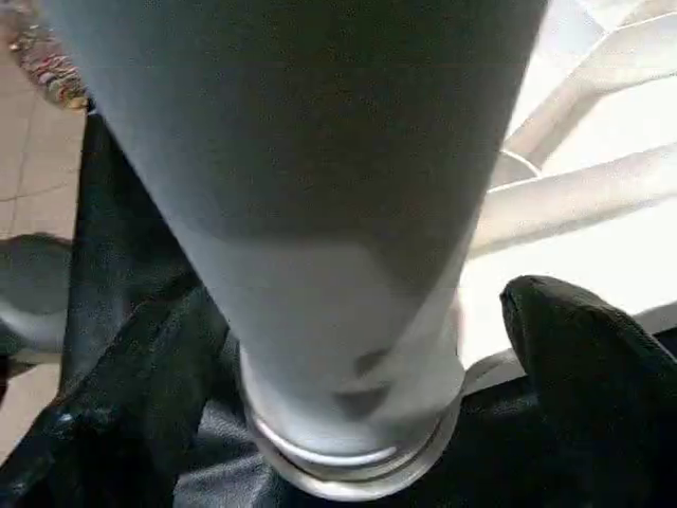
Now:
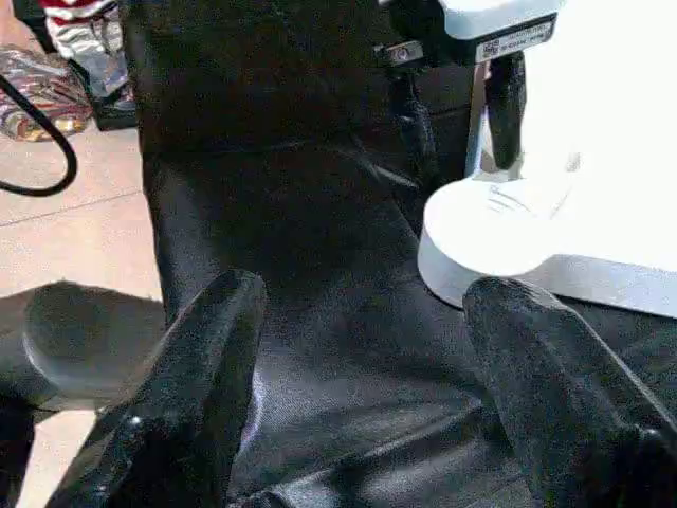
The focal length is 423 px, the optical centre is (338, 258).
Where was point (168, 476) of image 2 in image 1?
on the gripper
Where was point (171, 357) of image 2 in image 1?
on the gripper
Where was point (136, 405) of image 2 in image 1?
on the gripper
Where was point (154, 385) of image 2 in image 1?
on the gripper
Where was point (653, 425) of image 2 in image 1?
on the gripper
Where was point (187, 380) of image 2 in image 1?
on the gripper
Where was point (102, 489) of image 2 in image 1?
on the gripper
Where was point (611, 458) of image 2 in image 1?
on the gripper
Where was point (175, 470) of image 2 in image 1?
on the gripper
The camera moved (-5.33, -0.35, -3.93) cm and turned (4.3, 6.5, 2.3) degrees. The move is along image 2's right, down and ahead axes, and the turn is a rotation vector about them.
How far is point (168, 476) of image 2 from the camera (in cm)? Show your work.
In image 1: it moves with the camera, so can't triangulate
Depth ~ 5.7 cm
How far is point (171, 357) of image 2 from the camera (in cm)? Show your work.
In image 1: it moves with the camera, so can't triangulate
Depth ~ 6.6 cm
